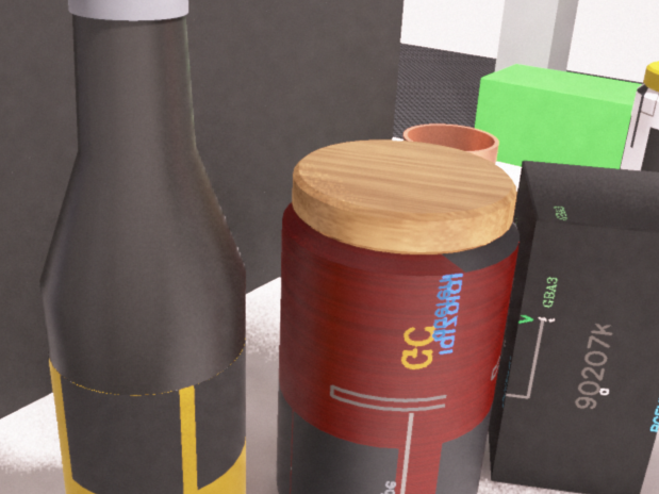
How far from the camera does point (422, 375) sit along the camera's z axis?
272 mm

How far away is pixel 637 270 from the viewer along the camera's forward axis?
30.4 centimetres

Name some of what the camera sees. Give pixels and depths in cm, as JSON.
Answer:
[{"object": "jar", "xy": [391, 320], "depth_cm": 26.2}, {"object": "box", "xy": [583, 331], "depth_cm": 31.9}]

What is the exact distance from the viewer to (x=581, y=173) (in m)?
0.354

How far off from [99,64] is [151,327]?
0.227 feet

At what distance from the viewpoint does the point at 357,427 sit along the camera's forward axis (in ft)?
0.929

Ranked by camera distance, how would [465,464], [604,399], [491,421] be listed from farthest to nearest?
[491,421], [604,399], [465,464]

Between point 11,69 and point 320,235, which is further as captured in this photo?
point 11,69

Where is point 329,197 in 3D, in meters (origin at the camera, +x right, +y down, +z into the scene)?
(0.000, -0.017, 0.260)

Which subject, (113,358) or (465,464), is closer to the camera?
(113,358)

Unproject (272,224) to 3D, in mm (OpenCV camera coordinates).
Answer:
(-38, -15, 507)

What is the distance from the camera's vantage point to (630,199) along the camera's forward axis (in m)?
0.326

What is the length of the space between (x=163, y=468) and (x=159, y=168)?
8.9cm

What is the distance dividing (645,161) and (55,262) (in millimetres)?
497

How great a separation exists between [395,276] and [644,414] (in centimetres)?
14.9

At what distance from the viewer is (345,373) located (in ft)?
0.904

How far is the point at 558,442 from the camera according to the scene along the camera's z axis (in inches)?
13.50

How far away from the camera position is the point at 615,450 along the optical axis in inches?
13.40
